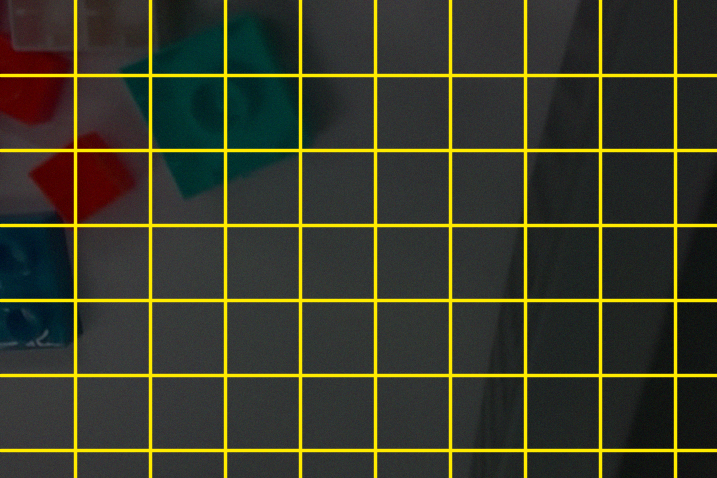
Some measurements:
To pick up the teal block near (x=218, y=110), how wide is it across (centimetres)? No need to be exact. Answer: About 3 centimetres.
